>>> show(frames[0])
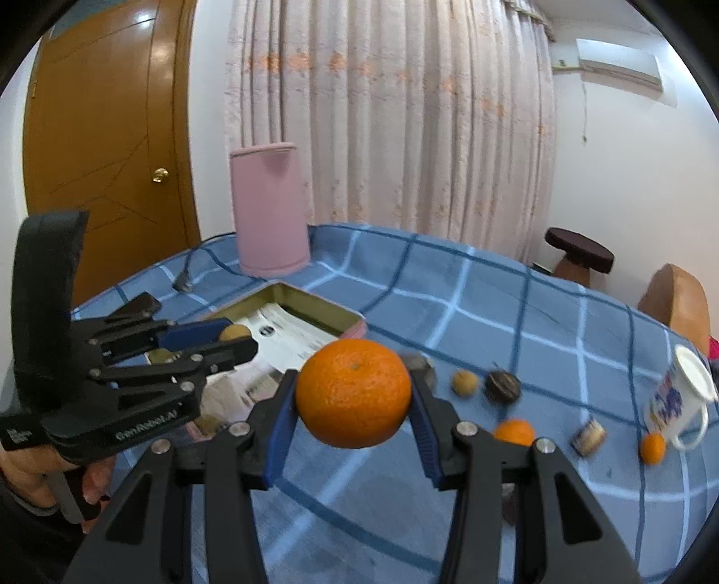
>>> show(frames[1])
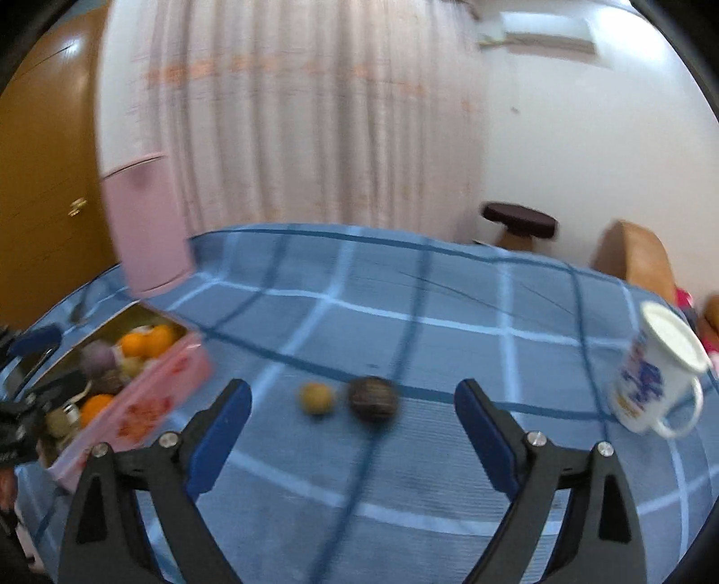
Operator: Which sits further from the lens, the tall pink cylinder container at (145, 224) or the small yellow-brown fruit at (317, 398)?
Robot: tall pink cylinder container
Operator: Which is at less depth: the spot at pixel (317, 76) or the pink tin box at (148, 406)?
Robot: pink tin box at (148, 406)
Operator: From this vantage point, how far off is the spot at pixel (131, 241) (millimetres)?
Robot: 322
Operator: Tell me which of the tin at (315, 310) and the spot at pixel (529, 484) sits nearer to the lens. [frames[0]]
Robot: spot at pixel (529, 484)
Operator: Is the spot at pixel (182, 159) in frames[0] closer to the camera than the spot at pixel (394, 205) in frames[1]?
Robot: Yes
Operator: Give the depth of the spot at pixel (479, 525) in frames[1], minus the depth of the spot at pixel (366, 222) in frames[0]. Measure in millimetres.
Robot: -1166
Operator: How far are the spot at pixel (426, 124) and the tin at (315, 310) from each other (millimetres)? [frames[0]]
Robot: 1309
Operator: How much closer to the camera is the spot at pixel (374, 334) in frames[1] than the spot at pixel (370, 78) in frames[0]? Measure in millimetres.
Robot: 627
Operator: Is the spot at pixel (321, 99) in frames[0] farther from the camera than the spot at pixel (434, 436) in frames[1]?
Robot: Yes
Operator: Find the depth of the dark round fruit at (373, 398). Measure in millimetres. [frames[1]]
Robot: 182
